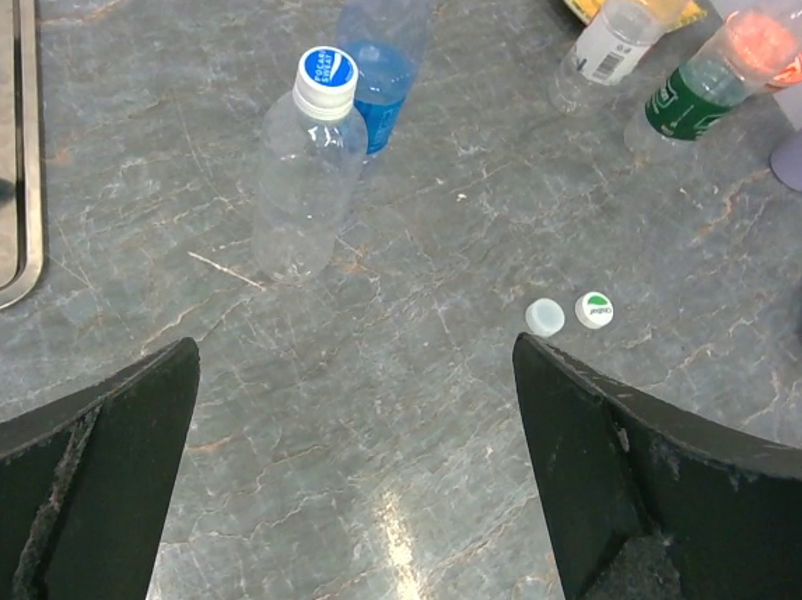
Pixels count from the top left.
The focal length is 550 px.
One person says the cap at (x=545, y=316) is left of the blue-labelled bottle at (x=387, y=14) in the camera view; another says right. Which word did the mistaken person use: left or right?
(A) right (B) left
B
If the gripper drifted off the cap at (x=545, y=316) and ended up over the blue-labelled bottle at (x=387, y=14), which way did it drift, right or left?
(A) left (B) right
A
